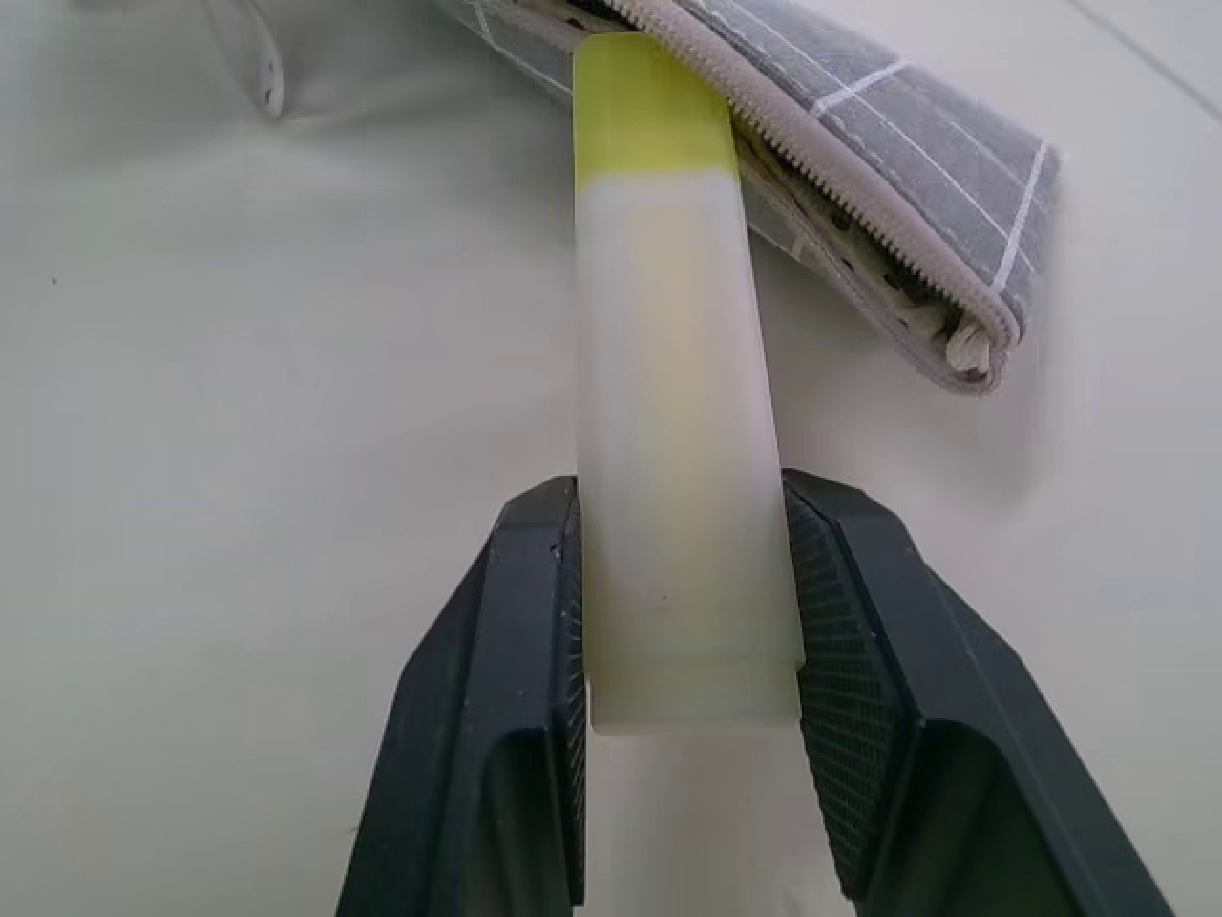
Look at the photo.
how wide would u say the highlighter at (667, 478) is roughly 2.4 cm
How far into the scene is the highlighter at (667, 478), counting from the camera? roughly 8.8 cm
